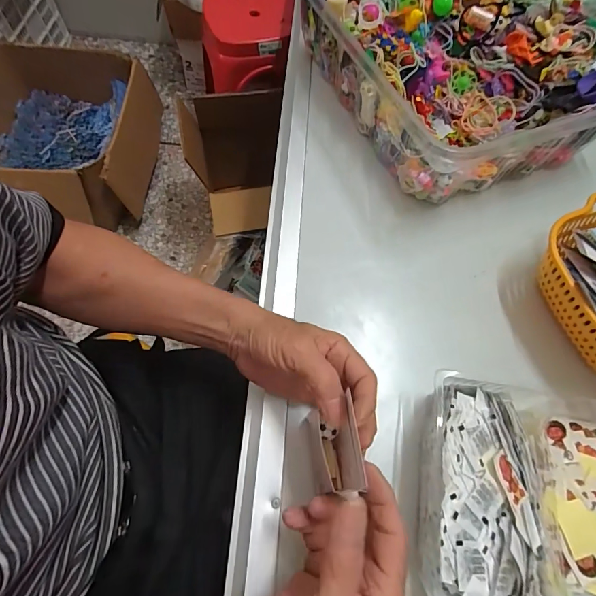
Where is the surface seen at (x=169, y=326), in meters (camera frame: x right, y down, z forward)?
(-0.120, 0.025, 0.362)

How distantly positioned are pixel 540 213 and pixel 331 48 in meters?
0.370

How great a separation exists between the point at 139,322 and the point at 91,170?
0.800 m

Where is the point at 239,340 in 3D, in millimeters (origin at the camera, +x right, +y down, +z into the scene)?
(-51, 35, 341)

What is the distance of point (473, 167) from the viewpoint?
453 mm

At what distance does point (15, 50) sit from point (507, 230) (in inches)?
58.56

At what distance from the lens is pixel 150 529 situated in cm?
38.8

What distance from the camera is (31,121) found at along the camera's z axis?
4.157ft

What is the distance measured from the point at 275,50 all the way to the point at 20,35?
3.201 ft

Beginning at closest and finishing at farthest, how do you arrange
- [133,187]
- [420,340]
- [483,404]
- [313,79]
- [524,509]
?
1. [524,509]
2. [483,404]
3. [420,340]
4. [313,79]
5. [133,187]

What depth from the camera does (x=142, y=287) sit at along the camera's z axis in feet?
1.154

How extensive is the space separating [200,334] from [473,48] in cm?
50.0

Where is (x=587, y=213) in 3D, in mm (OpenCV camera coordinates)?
(309, -93, 402)

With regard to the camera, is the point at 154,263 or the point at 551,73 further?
the point at 551,73

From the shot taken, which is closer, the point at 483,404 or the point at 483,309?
the point at 483,404

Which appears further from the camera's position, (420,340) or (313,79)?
(313,79)

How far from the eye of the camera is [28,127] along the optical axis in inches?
49.31

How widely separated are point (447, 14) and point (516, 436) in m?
0.502

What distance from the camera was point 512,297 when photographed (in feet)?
1.472

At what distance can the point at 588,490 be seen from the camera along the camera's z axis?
0.364m

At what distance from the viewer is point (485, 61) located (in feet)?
1.557

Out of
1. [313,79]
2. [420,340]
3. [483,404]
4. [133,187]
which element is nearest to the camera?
[483,404]

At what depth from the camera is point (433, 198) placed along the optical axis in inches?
18.85
